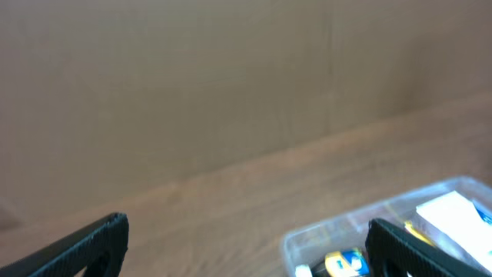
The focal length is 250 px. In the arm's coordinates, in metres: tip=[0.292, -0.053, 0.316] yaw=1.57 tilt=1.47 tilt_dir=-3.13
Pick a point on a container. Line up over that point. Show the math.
Container: at (337, 234)
Spot straight below the gripper: below the picture
Gap right in the picture ≈ 0.107 m
Gap up in the picture ≈ 0.201 m
Picture right, in the arm's axes = (cos(yaw), sin(yaw)) = (cos(1.57), sin(1.57)) = (0.001, 1.000)
Picture up, in the arm's axes = (-sin(yaw), cos(yaw)) = (-1.000, 0.001)
Move = gap right × picture right + gap up × picture up = 0.107 × (0.001, 1.000) + 0.201 × (-1.000, 0.001) = (-0.201, 0.107) m
Goal = tip + move = (0.292, -0.053) + (-0.201, 0.107) = (0.091, 0.054) m
Length of the move = √((-0.201)² + 0.107²) = 0.228 m
Lined up before moving (within 0.02 m)? 0.228 ≥ 0.02, so no
